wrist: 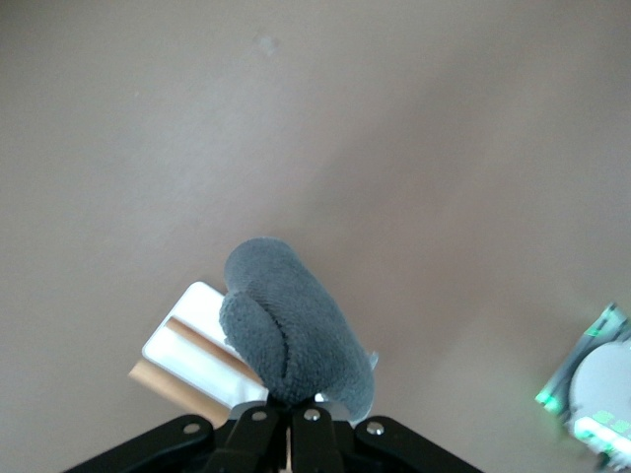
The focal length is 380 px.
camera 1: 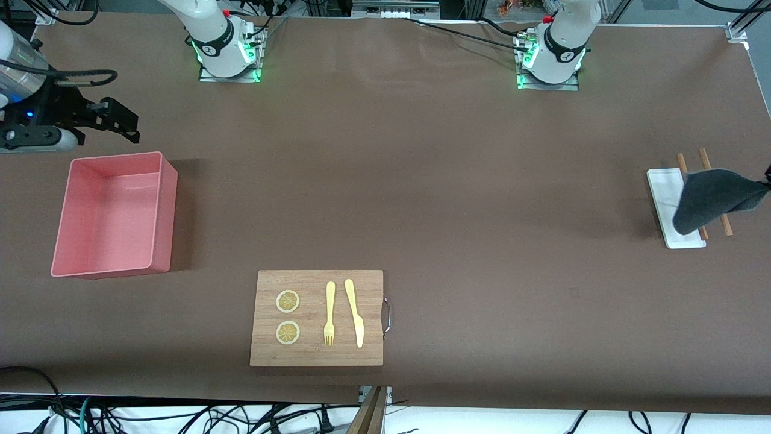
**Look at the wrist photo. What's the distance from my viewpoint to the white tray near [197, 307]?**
Looks like 0.453 meters.

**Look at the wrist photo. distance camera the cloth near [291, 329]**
Looks like 0.135 meters.

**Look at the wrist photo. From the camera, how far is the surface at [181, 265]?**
Estimated at 0.452 meters.

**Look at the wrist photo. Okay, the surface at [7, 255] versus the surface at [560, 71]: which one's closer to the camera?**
That's the surface at [7, 255].

